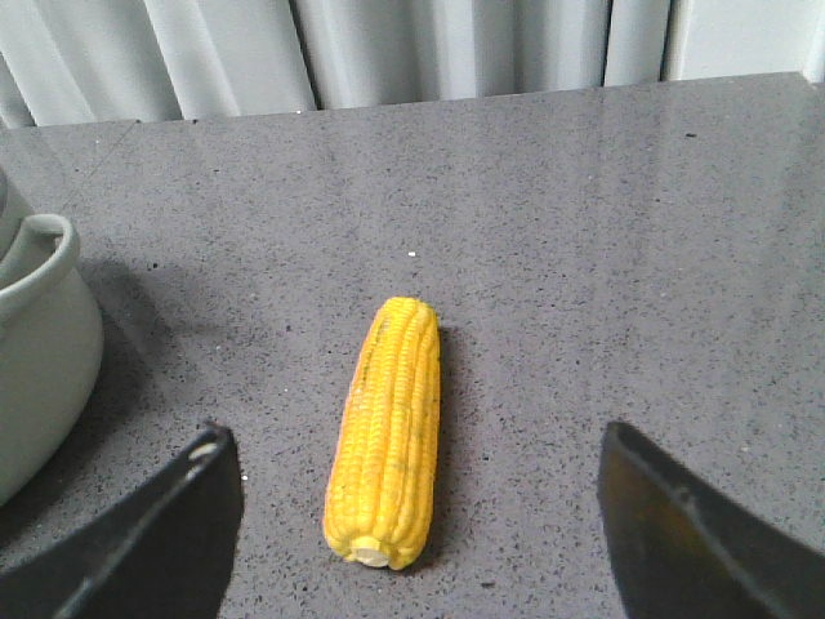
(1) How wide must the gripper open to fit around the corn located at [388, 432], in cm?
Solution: 4.9 cm
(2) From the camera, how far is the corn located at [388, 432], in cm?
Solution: 30.1 cm
